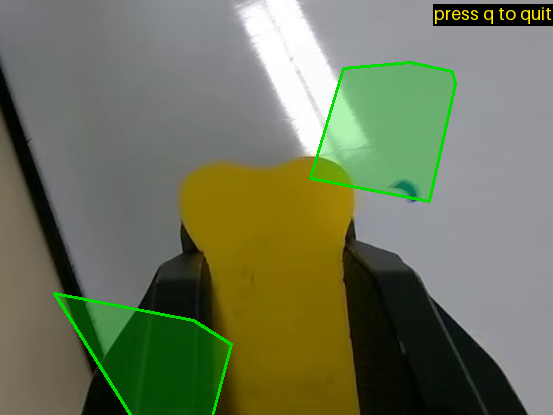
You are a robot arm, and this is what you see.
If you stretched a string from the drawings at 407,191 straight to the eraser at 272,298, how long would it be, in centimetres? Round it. Roughly 5 cm.
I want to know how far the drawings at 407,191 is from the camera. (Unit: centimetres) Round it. Roughly 13 cm.
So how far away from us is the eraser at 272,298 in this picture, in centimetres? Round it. Roughly 9 cm.
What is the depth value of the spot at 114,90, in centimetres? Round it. Roughly 14 cm.
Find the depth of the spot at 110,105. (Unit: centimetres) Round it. Roughly 14 cm.
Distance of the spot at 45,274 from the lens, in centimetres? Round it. Roughly 13 cm.
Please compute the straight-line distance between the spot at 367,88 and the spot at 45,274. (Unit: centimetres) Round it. Roughly 9 cm.
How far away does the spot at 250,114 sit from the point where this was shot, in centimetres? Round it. Roughly 13 cm.
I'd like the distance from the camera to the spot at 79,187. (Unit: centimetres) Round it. Roughly 13 cm.
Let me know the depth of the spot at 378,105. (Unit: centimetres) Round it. Roughly 13 cm.
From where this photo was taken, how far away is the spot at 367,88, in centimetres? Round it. Roughly 13 cm.
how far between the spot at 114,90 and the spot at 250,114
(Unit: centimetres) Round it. Roughly 4 cm.
